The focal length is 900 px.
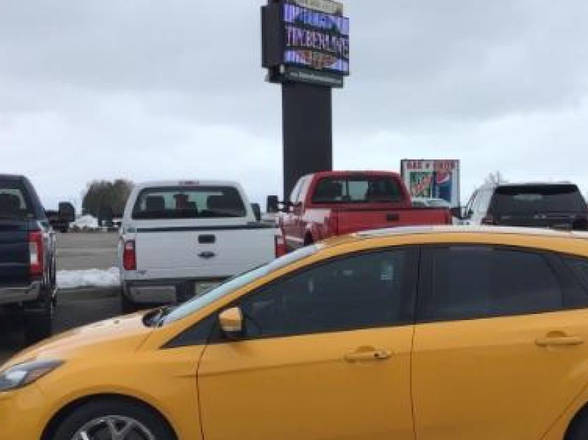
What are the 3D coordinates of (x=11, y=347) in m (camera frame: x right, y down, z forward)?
(-3.21, 1.46, 10.48)

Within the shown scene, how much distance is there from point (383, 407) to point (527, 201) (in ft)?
34.4

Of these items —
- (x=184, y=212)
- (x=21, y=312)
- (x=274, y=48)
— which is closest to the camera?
(x=21, y=312)

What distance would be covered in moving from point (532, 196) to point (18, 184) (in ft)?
25.9

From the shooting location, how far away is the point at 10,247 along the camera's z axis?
9.21m

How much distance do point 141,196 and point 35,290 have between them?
3.48m

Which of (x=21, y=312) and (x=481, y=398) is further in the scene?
(x=21, y=312)

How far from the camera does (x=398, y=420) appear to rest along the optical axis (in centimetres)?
448

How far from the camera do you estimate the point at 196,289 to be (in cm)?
1051

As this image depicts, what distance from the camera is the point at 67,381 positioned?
462cm

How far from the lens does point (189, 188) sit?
1257 cm

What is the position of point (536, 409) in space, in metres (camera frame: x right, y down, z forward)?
(1.22, 0.95, 4.43)

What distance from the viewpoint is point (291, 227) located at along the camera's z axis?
1624cm

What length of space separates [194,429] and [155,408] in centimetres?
22

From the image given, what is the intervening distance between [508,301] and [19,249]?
6.00m

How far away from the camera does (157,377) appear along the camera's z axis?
458 cm

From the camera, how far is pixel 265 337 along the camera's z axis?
4634 millimetres

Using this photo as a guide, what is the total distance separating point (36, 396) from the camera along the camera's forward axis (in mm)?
4662

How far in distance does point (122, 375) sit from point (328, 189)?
37.7ft

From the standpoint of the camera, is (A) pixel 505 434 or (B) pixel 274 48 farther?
(B) pixel 274 48

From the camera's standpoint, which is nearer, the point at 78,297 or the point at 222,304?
the point at 222,304

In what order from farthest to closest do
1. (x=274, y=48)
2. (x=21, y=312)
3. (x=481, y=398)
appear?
(x=274, y=48) > (x=21, y=312) > (x=481, y=398)

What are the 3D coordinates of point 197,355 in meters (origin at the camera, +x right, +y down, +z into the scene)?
(-0.49, 0.69, 4.61)
